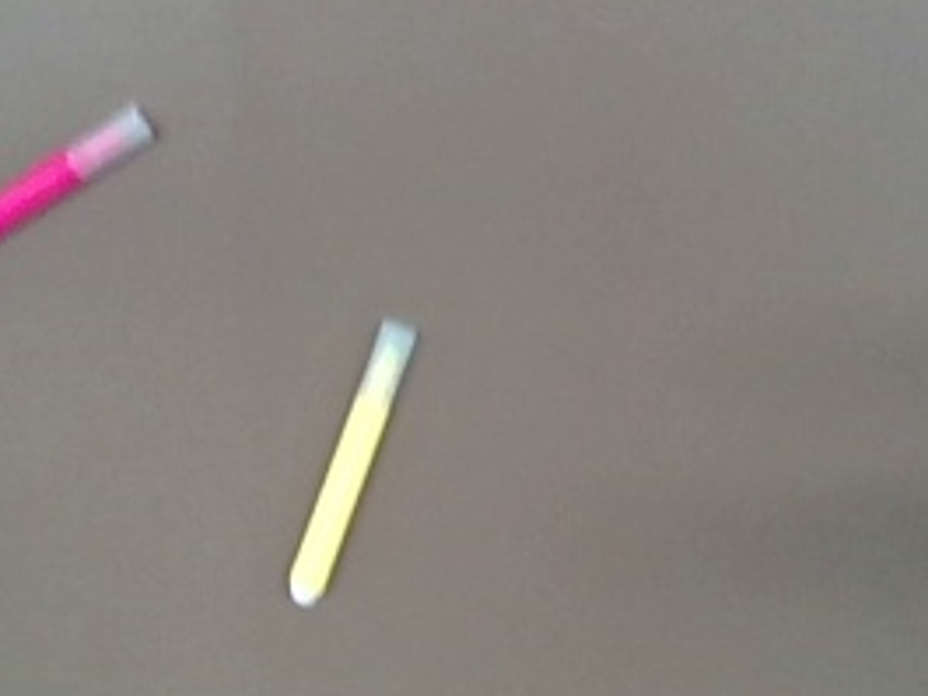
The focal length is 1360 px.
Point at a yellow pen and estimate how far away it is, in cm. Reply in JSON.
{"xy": [351, 463], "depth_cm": 60.1}
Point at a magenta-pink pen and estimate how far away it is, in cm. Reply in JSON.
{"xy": [12, 197], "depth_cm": 58.2}
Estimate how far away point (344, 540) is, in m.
0.61
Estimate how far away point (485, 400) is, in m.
0.60
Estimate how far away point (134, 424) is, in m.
0.61
